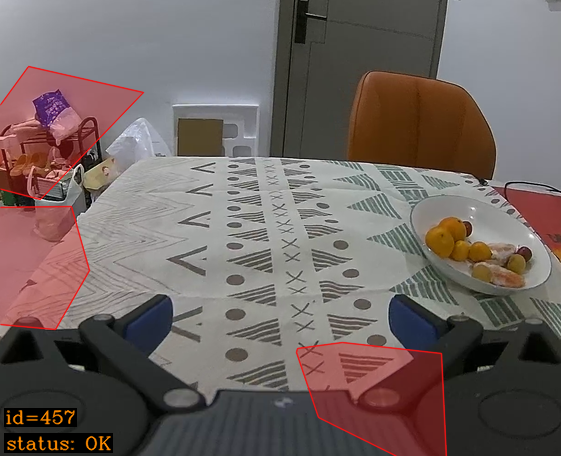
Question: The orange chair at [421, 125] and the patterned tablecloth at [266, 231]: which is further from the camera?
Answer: the orange chair

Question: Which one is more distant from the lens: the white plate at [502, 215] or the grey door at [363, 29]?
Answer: the grey door

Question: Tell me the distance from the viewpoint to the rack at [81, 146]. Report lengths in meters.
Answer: 1.565m

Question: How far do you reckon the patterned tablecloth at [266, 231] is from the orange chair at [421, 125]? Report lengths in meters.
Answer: 0.685m

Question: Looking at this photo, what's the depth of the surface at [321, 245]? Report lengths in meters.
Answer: 0.404m

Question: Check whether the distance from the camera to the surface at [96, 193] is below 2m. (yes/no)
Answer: yes

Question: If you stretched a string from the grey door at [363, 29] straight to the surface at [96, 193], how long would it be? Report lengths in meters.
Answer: 1.621m

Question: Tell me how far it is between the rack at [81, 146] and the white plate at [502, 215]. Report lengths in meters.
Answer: 1.842m

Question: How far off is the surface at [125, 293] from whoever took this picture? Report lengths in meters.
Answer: 0.318m

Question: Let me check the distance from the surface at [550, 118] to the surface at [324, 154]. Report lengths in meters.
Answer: 1.232m

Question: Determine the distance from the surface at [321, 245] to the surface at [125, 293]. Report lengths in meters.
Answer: 0.228m

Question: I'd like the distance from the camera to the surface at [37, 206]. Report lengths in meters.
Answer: 1.474m

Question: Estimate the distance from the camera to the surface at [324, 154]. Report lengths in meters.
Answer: 1.889m

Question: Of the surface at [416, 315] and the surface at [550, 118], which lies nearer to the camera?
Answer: the surface at [416, 315]

